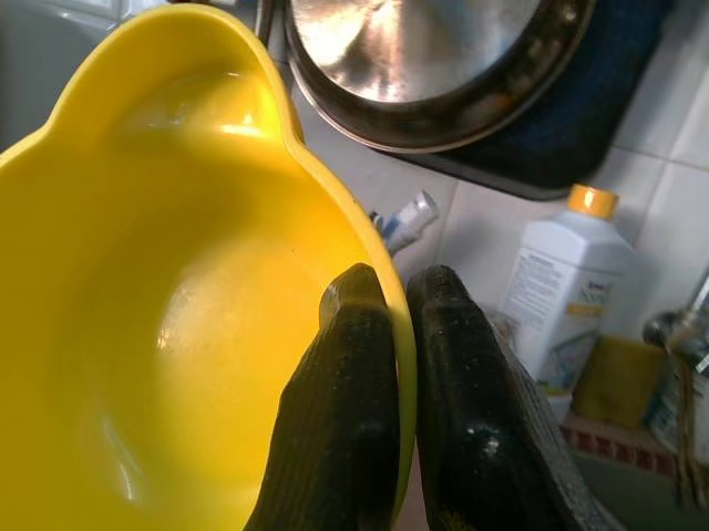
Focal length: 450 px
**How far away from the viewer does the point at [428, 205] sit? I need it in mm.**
398 mm

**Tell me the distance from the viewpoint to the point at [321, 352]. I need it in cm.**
6.6 cm

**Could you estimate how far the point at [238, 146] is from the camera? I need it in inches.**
5.0 in

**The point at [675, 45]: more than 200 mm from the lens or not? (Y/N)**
Y

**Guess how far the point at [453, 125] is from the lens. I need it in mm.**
398 mm

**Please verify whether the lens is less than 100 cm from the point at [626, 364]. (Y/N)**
Y

